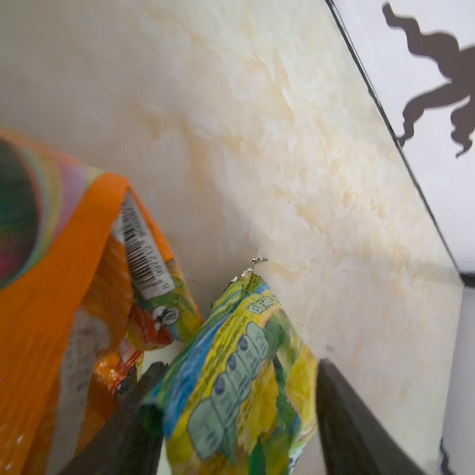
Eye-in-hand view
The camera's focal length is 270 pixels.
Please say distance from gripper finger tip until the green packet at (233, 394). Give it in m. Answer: Distance is 0.016 m.
